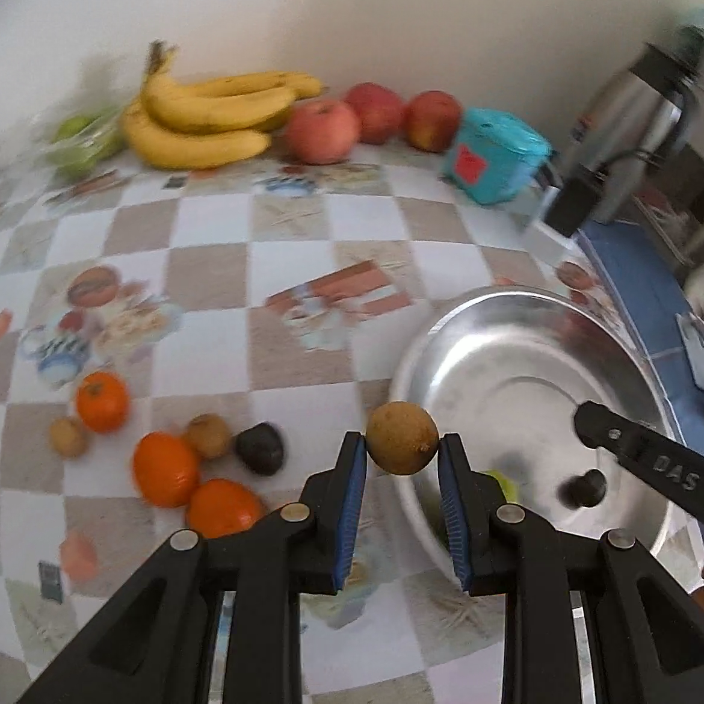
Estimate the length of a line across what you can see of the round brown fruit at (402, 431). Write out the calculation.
Physical size ≈ 2.5 cm
Endpoints: (395, 475), (408, 403)
Apparent size = √((408 − 395)² + (475 − 403)²) = 73 px
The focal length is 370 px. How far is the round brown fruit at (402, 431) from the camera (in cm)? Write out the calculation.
Distance = focal length × physical size / apparent size = 370 × 2.5 / 73 = 12.7 cm
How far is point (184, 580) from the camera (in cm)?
5.1
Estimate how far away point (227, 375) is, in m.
0.212
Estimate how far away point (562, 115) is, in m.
0.478
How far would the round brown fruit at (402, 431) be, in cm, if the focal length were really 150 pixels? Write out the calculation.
Distance = focal length × physical size / apparent size = 150 × 2.5 / 73 = 5.1 cm
